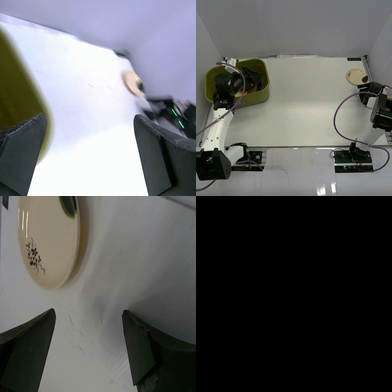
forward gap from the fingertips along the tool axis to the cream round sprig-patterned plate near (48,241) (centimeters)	11
